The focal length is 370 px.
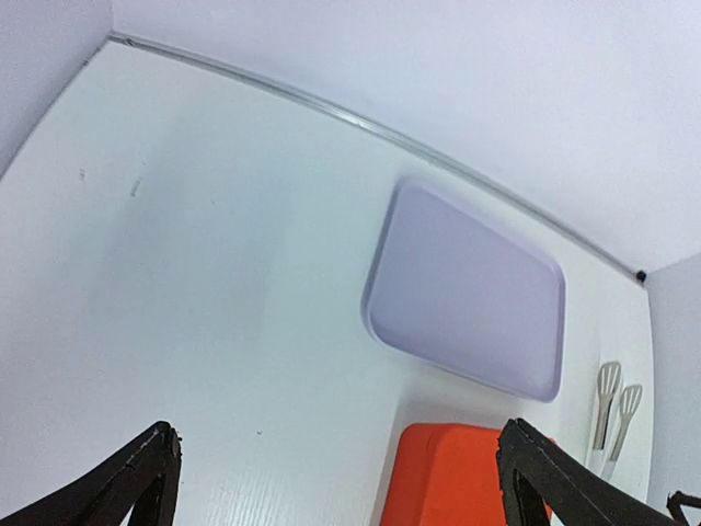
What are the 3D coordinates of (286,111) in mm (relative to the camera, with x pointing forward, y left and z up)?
(436, 66, 180)

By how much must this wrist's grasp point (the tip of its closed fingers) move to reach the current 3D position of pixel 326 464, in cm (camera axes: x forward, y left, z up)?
(21.7, 1.2, -13.9)

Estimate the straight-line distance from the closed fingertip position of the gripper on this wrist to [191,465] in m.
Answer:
0.249

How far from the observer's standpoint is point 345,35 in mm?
377

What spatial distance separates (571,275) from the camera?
0.541 m

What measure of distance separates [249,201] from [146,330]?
0.165 m

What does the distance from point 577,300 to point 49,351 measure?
0.701 meters

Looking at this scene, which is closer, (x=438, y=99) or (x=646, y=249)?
(x=438, y=99)

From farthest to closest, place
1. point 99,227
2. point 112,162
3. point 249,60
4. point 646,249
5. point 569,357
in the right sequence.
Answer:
point 646,249 → point 569,357 → point 249,60 → point 112,162 → point 99,227

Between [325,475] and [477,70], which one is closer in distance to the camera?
[325,475]

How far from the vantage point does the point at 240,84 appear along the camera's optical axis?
426 millimetres

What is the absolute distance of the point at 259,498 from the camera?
277 mm

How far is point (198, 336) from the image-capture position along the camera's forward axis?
0.311 m

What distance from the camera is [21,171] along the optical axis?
0.287 meters

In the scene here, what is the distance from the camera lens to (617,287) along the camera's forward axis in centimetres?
59.8

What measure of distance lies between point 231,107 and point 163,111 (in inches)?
3.20

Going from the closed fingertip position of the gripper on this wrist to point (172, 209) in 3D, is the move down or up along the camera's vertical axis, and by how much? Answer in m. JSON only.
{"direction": "up", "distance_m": 0.099}

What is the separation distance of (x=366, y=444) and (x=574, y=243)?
19.96 inches

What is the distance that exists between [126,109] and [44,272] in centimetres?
20.5

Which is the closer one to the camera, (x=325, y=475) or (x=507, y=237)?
(x=325, y=475)

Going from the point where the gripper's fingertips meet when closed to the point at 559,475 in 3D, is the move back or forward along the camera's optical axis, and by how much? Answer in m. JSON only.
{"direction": "back", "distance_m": 0.031}

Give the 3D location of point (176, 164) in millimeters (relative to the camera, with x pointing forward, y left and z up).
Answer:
(358, 171, 96)

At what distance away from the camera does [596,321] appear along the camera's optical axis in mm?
532

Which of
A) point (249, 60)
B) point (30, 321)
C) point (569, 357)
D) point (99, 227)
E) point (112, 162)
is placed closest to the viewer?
point (30, 321)

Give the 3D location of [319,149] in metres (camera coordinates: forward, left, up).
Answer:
(0.433, 0.025, 0.127)

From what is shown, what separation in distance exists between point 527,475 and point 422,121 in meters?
0.472

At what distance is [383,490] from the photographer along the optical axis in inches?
12.50
